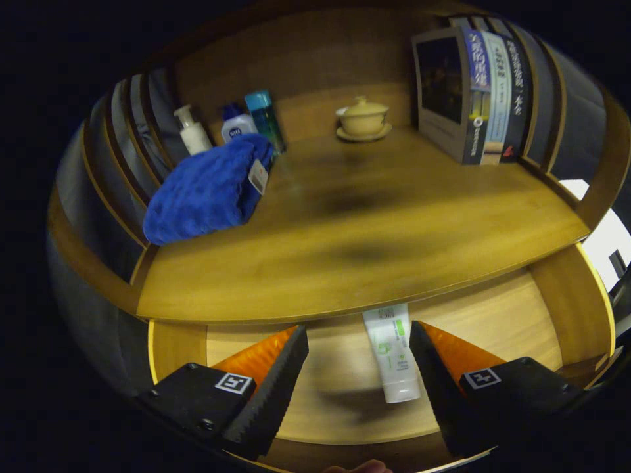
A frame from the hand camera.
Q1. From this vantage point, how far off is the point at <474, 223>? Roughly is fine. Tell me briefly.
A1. The depth of the point at <474, 223> is 15 centimeters.

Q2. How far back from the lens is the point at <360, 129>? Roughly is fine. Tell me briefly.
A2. The distance from the camera to the point at <360, 129> is 32 centimeters.

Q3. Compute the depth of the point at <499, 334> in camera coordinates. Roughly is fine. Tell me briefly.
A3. The point at <499, 334> sits 14 centimeters from the camera.

